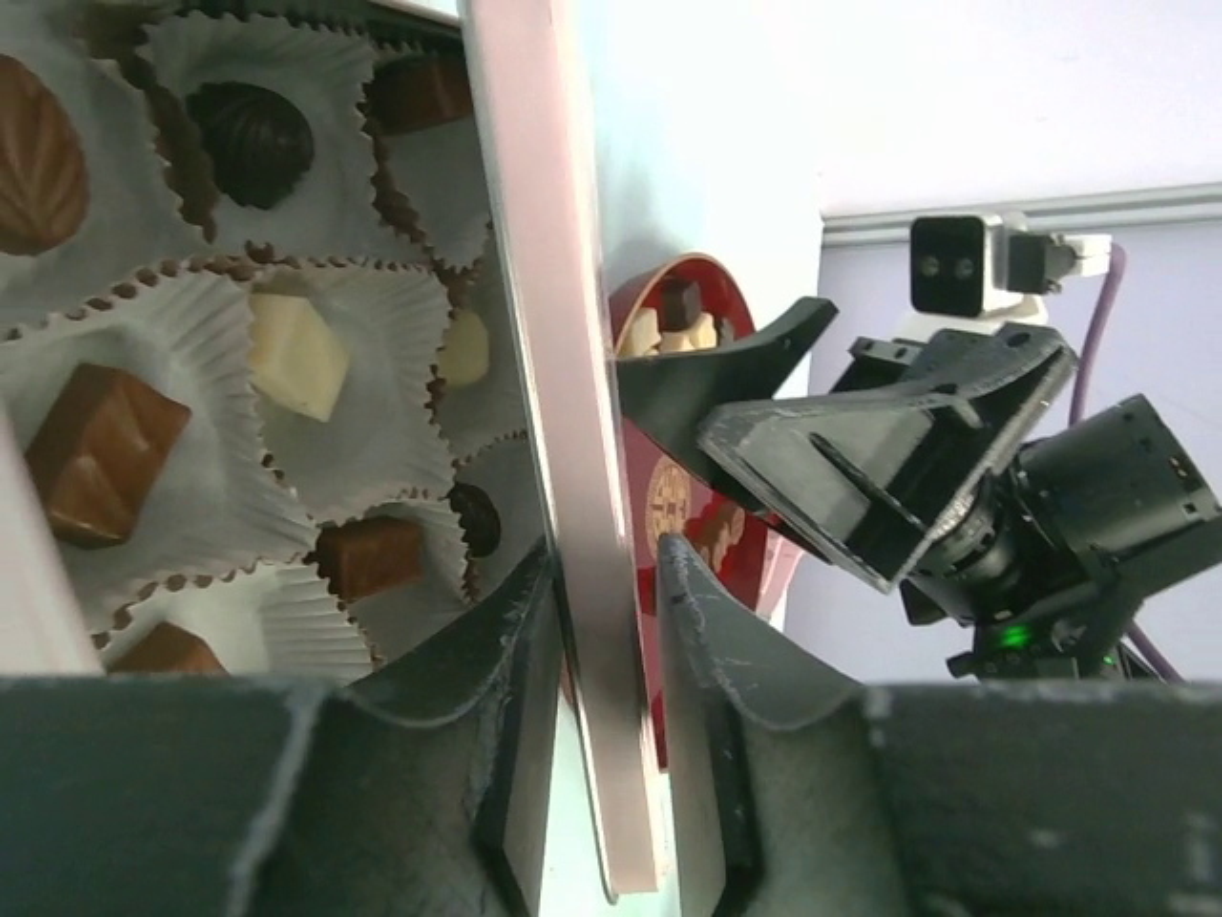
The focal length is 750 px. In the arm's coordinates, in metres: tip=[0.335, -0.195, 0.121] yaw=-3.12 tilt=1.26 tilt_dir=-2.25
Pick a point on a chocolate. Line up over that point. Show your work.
Chocolate: at (296, 367)
Going straight down, the gripper lands at: (319, 528)
Error right in the image ≈ -0.004 m
Error up in the image ≈ 0.039 m
Image right, in the arm's axes = (cos(yaw), sin(yaw)) = (cos(-3.12), sin(-3.12)) = (-1.000, -0.022)
Image up, in the arm's axes = (-sin(yaw), cos(yaw)) = (0.022, -1.000)
Move = error right × image right + error up × image up = -0.004 × (-1.000, -0.022) + 0.039 × (0.022, -1.000) = (0.005, -0.039) m
Target = tip + move = (0.335, -0.195) + (0.005, -0.039) = (0.340, -0.234) m
Length of the move = √(0.005² + (-0.039)²) = 0.039 m
Already lined up (within 0.02 m)? 0.039 ≥ 0.02, so no
